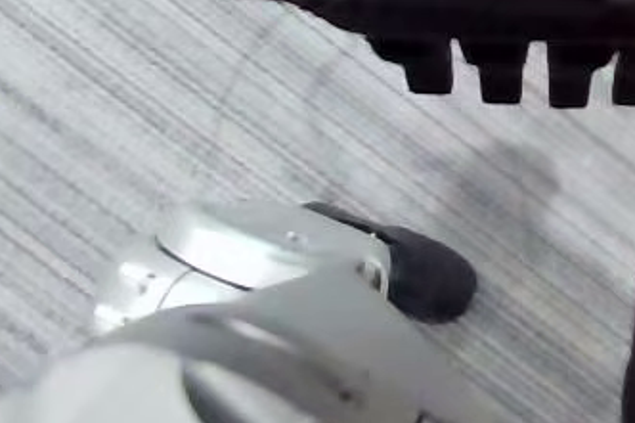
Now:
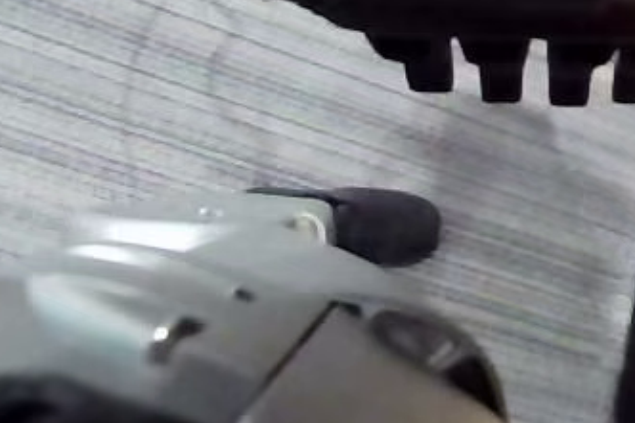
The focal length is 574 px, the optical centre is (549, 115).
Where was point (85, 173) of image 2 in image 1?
[186, 147]
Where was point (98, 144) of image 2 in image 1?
[207, 124]
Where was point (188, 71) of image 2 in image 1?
[305, 83]
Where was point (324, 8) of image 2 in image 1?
on the gripper
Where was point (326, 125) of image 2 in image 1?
[406, 166]
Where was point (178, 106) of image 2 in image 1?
[286, 111]
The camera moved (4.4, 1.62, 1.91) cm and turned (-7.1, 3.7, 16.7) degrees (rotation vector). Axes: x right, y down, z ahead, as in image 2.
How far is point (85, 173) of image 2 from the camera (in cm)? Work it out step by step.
Same point in image 1: (186, 147)
Lens distortion: small
With the camera's turn undone = (186, 147) rotated by (7.1, -3.7, -16.7) degrees = (152, 189)
Parallax in x = 152 - 85 = 67 px
Pixels from centre = 152 - 549 = -397 px
Depth = (focal length × move right - pixels from centre × move ahead) / parallax = (574 × 4.4 - (-397) × 1.91) / 67 = (2525.6 - (-758.27)) / 67 = 3283.87 / 67 = 49.0 cm
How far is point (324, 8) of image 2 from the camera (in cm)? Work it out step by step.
Same point in image 1: it moves with the camera, so can't triangulate
Estimated depth ≈ 7.3 cm
